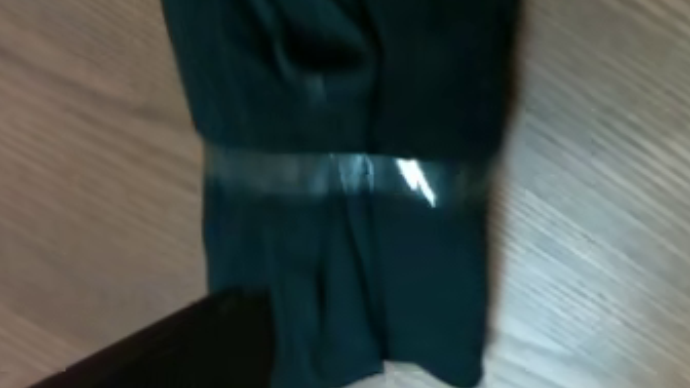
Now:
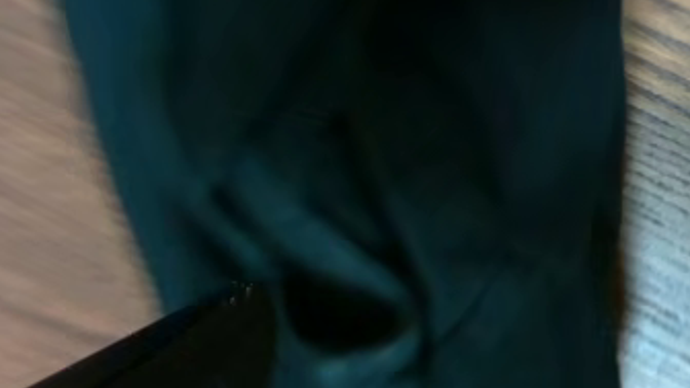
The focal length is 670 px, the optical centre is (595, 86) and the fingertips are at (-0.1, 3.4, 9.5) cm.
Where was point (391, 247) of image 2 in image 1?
[362, 13]
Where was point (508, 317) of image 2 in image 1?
[434, 70]
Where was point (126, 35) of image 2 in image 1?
out of view
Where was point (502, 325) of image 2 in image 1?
[429, 75]
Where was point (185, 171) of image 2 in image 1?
out of view
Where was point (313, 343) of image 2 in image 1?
[301, 72]
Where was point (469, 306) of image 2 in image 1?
[409, 59]
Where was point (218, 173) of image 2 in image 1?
out of view
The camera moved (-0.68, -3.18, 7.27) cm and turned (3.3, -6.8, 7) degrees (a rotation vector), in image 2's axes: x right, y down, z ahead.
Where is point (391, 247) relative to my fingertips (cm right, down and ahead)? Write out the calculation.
In image 1: (362, 13)
Lens distortion: small
With the camera's turn undone = (362, 13) rotated by (-3.3, 6.8, -7) degrees = (444, 77)
Disparity in y = 77 - 247 = -170 px
Pixels from centre = 77 - 86 = -9 px
Depth = (focal length * move down - pixels from centre * move ahead) / disparity = (670 * (-3.18) - (-9) * 7.27) / (-170) = (-2130.6 - (-65.43)) / (-170) = -2065.17 / (-170) = 12.1 cm
Right of the camera = (x - centre x) * depth / focal length = (391 - 595) * 12.1 / 670 = -3.7 cm
Down from the camera = (y - centre y) * depth / focal length = (247 - 86) * 12.1 / 670 = 2.9 cm
Offset = (right, down, depth) - fingertips = (-3.7, 2.9, 12.1) - (-0.1, 3.4, 9.5) = (-3.6, -0.5, 2.6) cm
Between the fingers? no
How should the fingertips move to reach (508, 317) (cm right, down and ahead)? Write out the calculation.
In image 1: (434, 70)
Lens distortion: small
With the camera's turn undone = (434, 70) rotated by (-3.3, 6.8, -7) degrees = (517, 123)
Disparity in y = 123 - 317 = -194 px
Pixels from centre = 123 - 86 = 37 px
Depth = (focal length * move down - pixels from centre * move ahead) / disparity = (670 * (-3.18) - 37 * 7.27) / (-194) = (-2130.6 - 268.99) / (-194) = -2399.59 / (-194) = 12.4 cm
Right of the camera = (x - centre x) * depth / focal length = (508 - 595) * 12.4 / 670 = -1.6 cm
Down from the camera = (y - centre y) * depth / focal length = (317 - 86) * 12.4 / 670 = 4.3 cm
Offset = (right, down, depth) - fingertips = (-1.6, 4.3, 12.4) - (-0.1, 3.4, 9.5) = (-1.5, 0.9, 2.9) cm
Between the fingers? no
